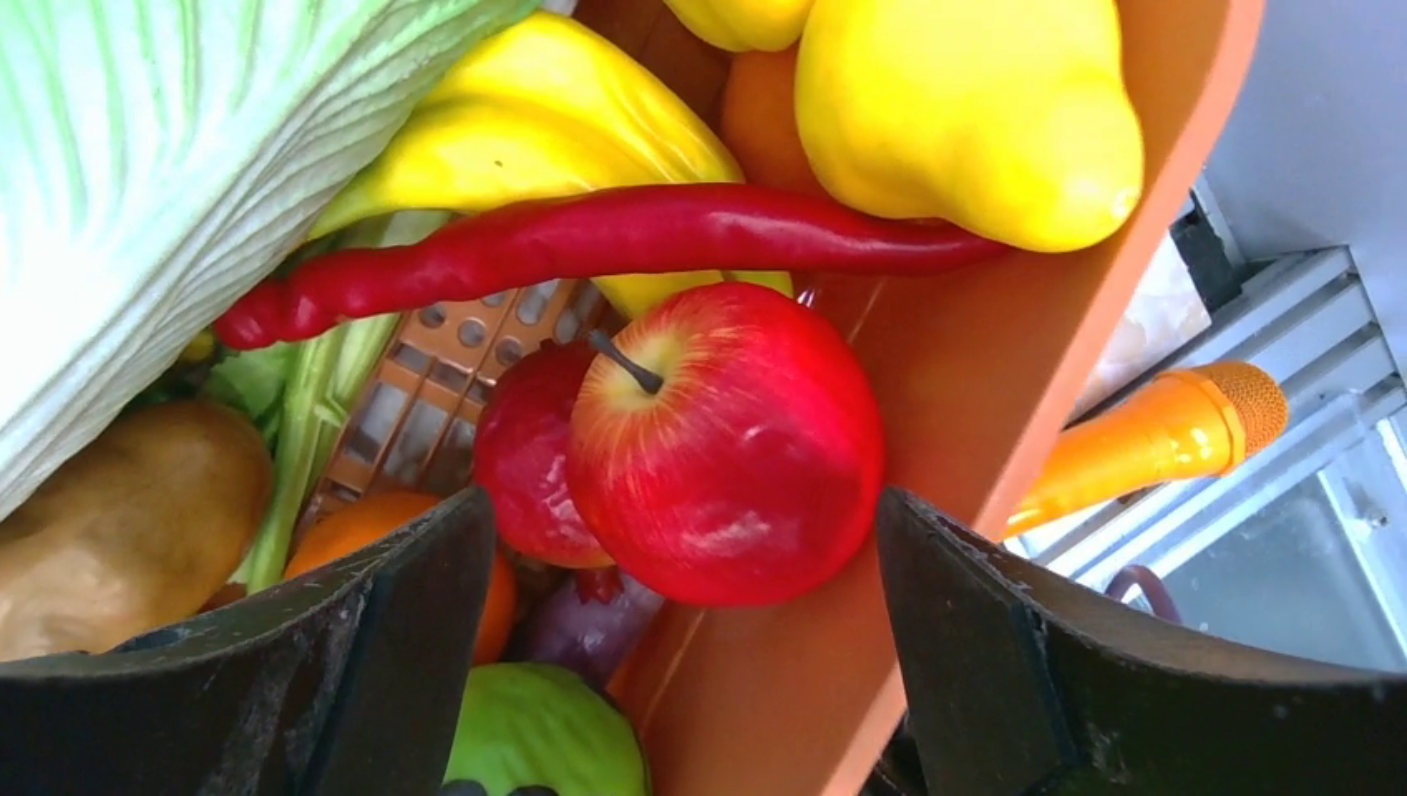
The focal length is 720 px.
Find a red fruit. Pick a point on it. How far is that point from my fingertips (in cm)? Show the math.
Where the fingertips would meet: pixel (684, 502), depth: about 14.9 cm
Red fruit: pixel (725, 465), depth: about 14.8 cm
Ahead = object depth - fingertip depth = 14.8 - 14.9 = -0.1 cm
Right of the fingertips: about 0.8 cm
Down from the fingertips: about -0.8 cm
Straight-line distance = sqrt(ahead^2 + right^2 + down^2) = sqrt((-0.1)^2 + 0.8^2 + (-0.8)^2) = 1.1 cm
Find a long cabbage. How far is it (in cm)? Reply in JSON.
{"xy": [198, 111], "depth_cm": 12.8}
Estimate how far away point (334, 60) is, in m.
0.136
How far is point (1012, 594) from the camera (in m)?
0.091
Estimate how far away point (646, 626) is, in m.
0.263
